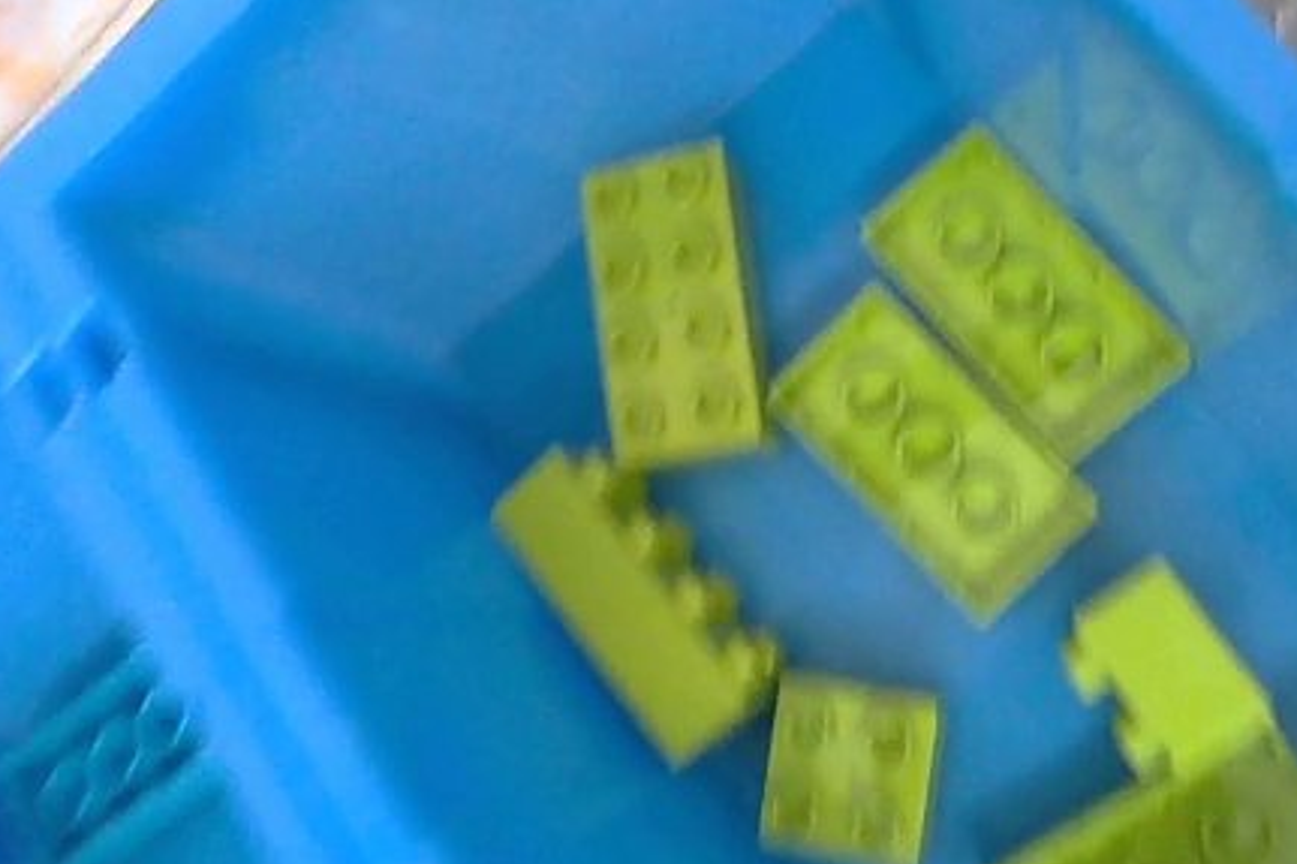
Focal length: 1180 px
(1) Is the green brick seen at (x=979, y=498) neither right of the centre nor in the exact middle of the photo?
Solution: No
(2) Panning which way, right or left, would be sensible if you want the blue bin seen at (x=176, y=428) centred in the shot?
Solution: Left
